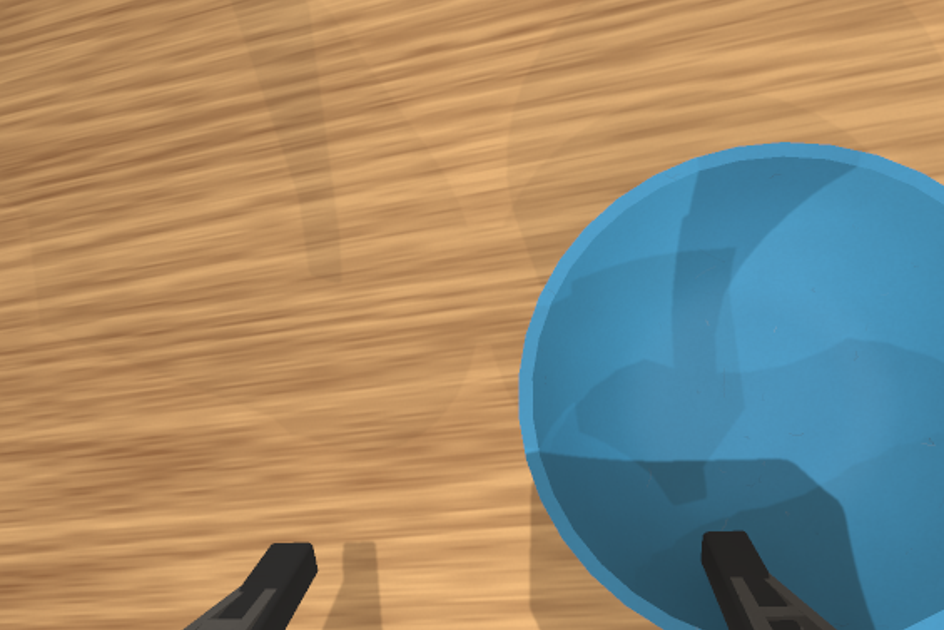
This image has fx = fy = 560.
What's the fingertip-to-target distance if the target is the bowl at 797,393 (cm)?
7.6 centimetres
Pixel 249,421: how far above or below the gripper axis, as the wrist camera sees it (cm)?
0.7 centimetres up
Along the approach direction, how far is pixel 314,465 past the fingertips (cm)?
4.1 centimetres
